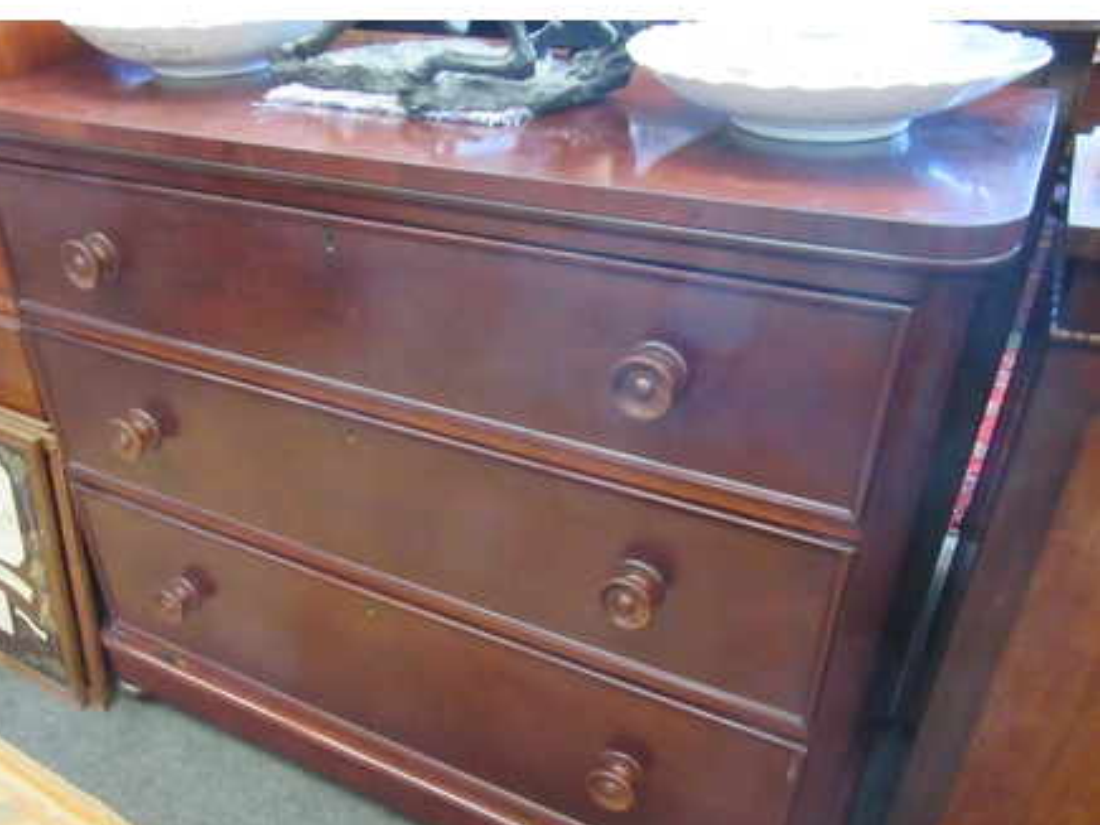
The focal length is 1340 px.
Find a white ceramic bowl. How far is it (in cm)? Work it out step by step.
Location: (836, 74)
Endpoints: (639, 64), (1048, 59)
Span in pixels = √((1048 - 639)² + (64 - 59)²) = 409 px
Physical span ≈ 36.5 cm
Distance from the camera = focal length · physical span / span in pixels = 1340 · 36.5 / 409 = 119.6 cm
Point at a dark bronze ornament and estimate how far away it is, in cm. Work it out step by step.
Location: (470, 66)
Endpoints: (271, 69), (634, 64)
Span in pixels = √((634 - 271)² + (69 - 64)²) = 363 px
Physical span ≈ 37.9 cm
Distance from the camera = focal length · physical span / span in pixels = 1340 · 37.9 / 363 = 139.9 cm
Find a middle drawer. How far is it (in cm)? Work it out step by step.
Location: (468, 526)
Endpoints: (44, 382), (823, 647)
Span in pixels = √((823 - 44)² + (647 - 382)²) = 823 px
Physical span ≈ 87.9 cm
Distance from the camera = focal length · physical span / span in pixels = 1340 · 87.9 / 823 = 143.1 cm
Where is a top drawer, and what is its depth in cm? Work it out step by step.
Location: (488, 326)
Endpoints: (3, 228), (881, 417)
Span in pixels = √((881 - 3)² + (417 - 228)²) = 898 px
Physical span ≈ 86.0 cm
Distance from the camera = focal length · physical span / span in pixels = 1340 · 86.0 / 898 = 128.3 cm
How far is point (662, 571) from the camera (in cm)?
132.9
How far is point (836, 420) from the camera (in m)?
1.170
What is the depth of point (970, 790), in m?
1.372
